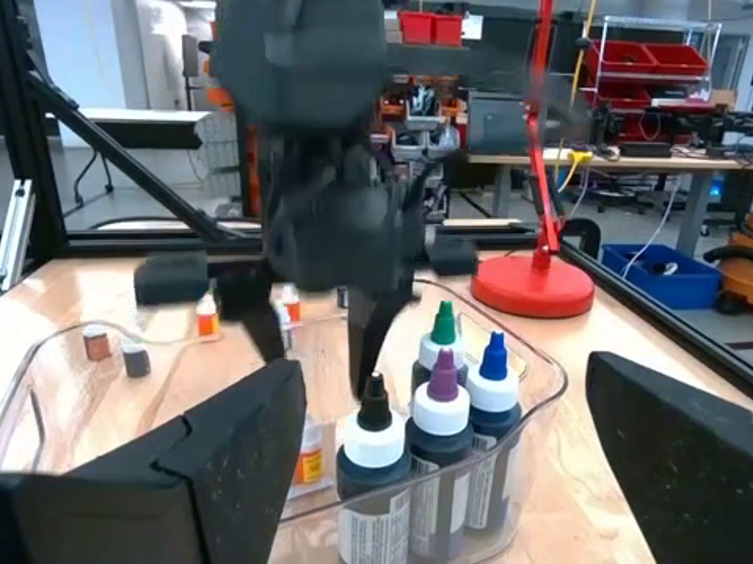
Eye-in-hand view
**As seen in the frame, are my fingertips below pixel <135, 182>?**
Yes.

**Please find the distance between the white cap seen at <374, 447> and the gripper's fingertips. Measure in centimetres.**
About 12.6 cm.

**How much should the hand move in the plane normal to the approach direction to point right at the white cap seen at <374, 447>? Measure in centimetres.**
2.2 cm to the left, 8.9 cm down.

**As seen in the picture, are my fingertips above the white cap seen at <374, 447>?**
Yes.

